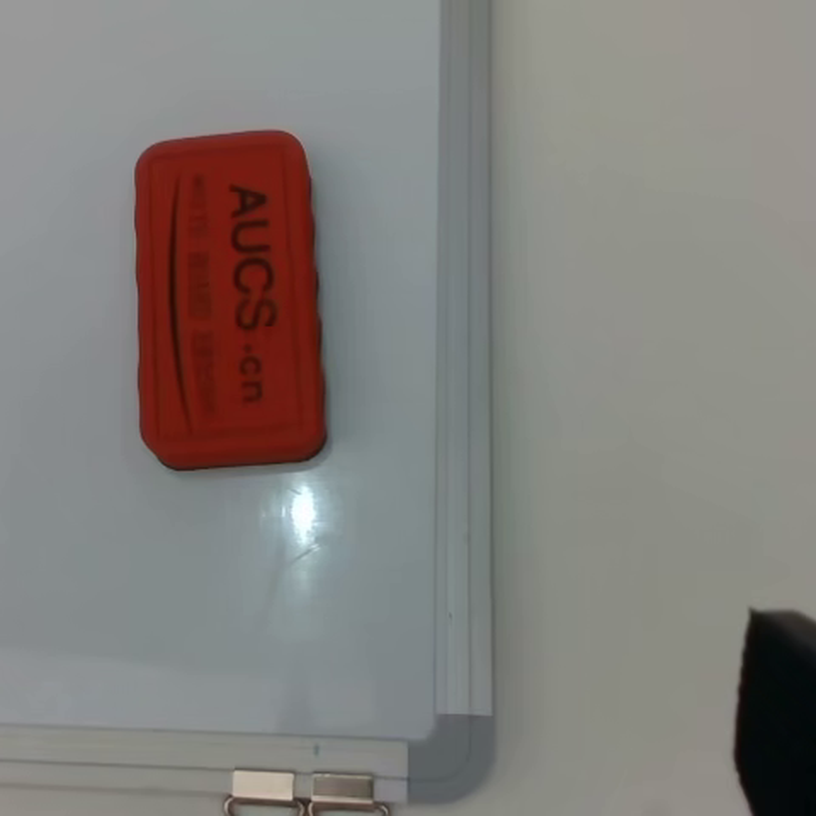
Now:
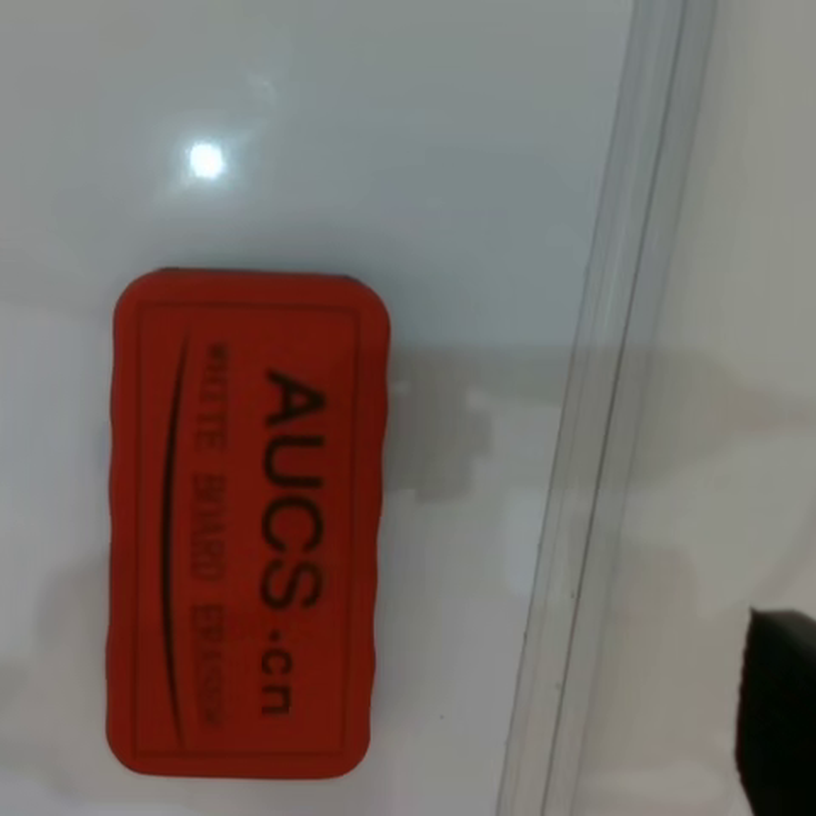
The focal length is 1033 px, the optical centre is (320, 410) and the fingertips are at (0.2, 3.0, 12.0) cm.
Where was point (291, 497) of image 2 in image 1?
[251, 258]
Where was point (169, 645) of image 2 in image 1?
[177, 362]
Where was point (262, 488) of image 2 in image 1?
[232, 255]
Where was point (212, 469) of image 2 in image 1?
[199, 249]
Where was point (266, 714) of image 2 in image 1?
[246, 402]
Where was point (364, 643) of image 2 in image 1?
[308, 347]
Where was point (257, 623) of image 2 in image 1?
[235, 341]
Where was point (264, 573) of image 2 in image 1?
[237, 309]
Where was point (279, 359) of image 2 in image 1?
[236, 178]
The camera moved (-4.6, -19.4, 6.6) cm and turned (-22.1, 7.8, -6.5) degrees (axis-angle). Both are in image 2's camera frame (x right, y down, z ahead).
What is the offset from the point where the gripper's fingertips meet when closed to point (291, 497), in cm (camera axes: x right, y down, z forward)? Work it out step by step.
Match in image 1: (251, 258)
Lens distortion: small
Without the rotation = (251, 258) rotated by (22.1, -7.8, 6.5) degrees = (131, -223)
Disparity in y = -223 - 497 = -720 px
Pixels from centre = -223 - 410 = -633 px
Depth = (focal length · move down - pixels from centre · move ahead) / disparity = (1033 · (-19.4) - (-633) · 6.6) / (-720) = (-20040.2 - (-4177.8)) / (-720) = -15862.4 / (-720) = 22.0 cm
Right of the camera = (x - centre x) · depth / focal length = (291 - 320) · 22.0 / 1033 = -0.6 cm
Down from the camera = (y - centre y) · depth / focal length = (497 - 410) · 22.0 / 1033 = 1.9 cm
From the fingertips = (right, down, depth) - fingertips = (-0.6, 1.9, 22.0) - (0.2, 3.0, 12.0) = (-0.8, -1.1, 10.0) cm
Between the fingers? no
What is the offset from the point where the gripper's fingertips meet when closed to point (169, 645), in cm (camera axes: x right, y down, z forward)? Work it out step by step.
Match in image 1: (177, 362)
Lens distortion: small
Without the rotation = (177, 362) rotated by (22.1, -7.8, 6.5) degrees = (37, -103)
Disparity in y = -103 - 645 = -748 px
Pixels from centre = -103 - 410 = -513 px
Depth = (focal length · move down - pixels from centre · move ahead) / disparity = (1033 · (-19.4) - (-513) · 6.6) / (-748) = (-20040.2 - (-3385.8)) / (-748) = -16654.4 / (-748) = 22.3 cm
Right of the camera = (x - centre x) · depth / focal length = (169 - 320) · 22.3 / 1033 = -3.3 cm
Down from the camera = (y - centre y) · depth / focal length = (645 - 410) · 22.3 / 1033 = 5.1 cm
From the fingertips = (right, down, depth) - fingertips = (-3.3, 5.1, 22.3) - (0.2, 3.0, 12.0) = (-3.5, 2.1, 10.3) cm
Between the fingers? no
